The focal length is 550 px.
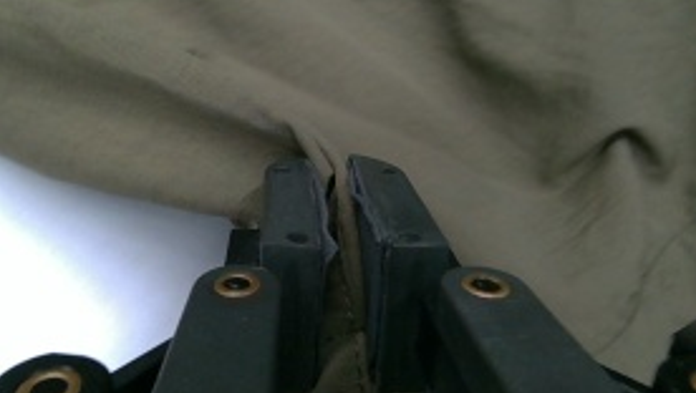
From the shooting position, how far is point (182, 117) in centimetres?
12.6

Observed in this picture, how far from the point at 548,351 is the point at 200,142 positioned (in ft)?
0.294

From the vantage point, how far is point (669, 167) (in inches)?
6.43

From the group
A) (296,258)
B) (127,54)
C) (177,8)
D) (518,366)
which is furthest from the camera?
(177,8)

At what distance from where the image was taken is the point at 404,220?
88 millimetres

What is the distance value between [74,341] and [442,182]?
10.8cm

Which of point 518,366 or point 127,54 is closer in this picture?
point 518,366

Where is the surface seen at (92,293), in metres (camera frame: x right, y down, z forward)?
(-0.071, 0.027, 0.146)

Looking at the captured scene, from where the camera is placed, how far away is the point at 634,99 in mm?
164

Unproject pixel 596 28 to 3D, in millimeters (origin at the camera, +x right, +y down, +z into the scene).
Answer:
(72, -49, 169)

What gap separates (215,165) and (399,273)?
2.34 inches

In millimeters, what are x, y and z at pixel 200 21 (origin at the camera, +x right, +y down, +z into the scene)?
(-42, -50, 151)

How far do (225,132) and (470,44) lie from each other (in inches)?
3.34

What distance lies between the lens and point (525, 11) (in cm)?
16.9

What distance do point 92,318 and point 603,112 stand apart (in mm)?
154

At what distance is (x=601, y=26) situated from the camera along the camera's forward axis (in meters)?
0.169

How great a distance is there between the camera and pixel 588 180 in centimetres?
16.3

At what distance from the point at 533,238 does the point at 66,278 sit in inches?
5.08

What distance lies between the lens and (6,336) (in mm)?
137

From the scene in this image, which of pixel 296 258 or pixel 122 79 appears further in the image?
pixel 122 79

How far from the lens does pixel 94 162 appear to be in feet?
0.410

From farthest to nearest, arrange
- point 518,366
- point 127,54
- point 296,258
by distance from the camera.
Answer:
1. point 127,54
2. point 296,258
3. point 518,366

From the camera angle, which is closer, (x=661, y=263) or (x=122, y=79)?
(x=122, y=79)
